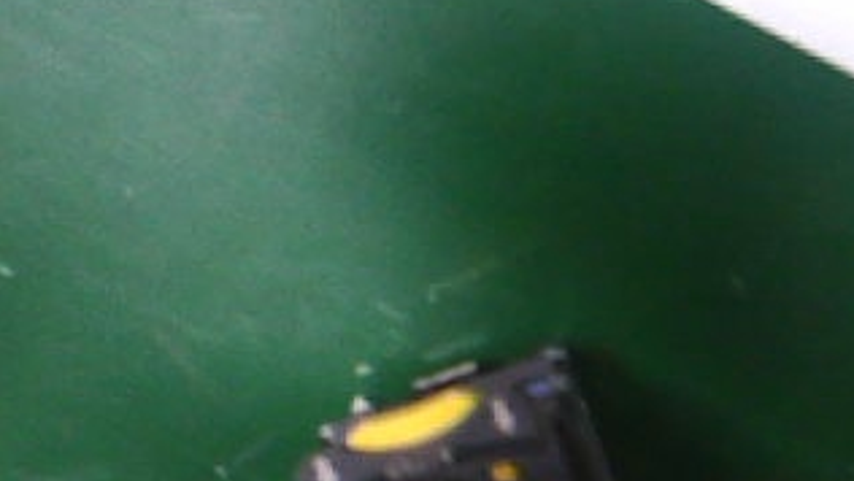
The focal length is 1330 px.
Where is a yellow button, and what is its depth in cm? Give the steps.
Pixel: (417, 422)
Edge pixels: (351, 447), (480, 400)
Size in pixels = sqrt((480 - 351)**2 + (447 - 400)**2) = 137 px
Real size ~ 1.4 cm
Distance = focal length * real size / size in pixels = 1330 * 1.4 / 137 = 13.6 cm
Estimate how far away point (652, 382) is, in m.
0.163
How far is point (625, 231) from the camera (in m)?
0.159
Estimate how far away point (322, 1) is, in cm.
15.5
